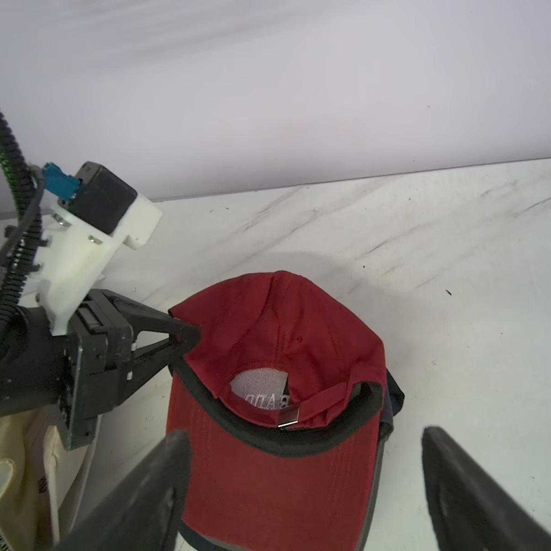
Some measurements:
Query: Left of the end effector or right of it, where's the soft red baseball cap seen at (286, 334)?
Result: left
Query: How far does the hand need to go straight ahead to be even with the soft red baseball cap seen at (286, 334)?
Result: 20.0 cm
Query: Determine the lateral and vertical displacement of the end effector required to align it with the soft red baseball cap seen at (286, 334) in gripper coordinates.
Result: 1.8 cm left; 11.6 cm down
